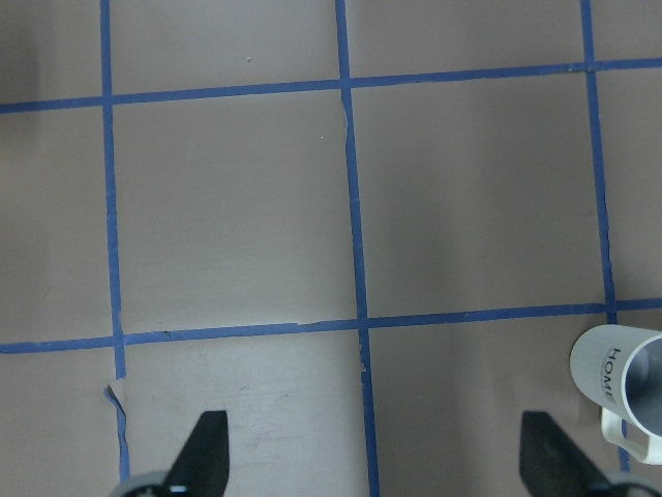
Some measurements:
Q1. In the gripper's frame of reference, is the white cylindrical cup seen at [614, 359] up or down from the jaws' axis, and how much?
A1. down 2.2 in

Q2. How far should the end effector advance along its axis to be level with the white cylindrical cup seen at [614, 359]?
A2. roughly 8.7 in

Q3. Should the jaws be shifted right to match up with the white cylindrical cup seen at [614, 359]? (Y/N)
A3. Y

